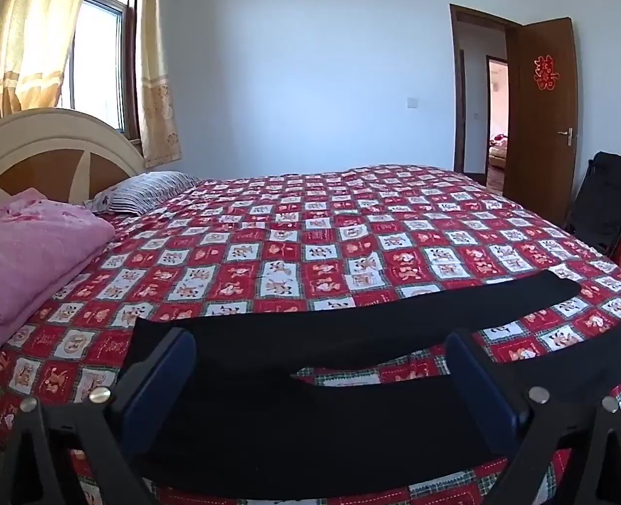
[request] Range to the spot at pixel (108,176)?
[reply] 129 cm
[request] What's the 3D distance the spot at pixel (517,24) to the spot at pixel (262,182)?
[reply] 300 cm
[request] Work out how far the spot at pixel (375,36) is from the camera's viewpoint.
[reply] 199 cm
[request] In this picture, how far from the camera is the spot at pixel (237,137)?
[reply] 233 cm
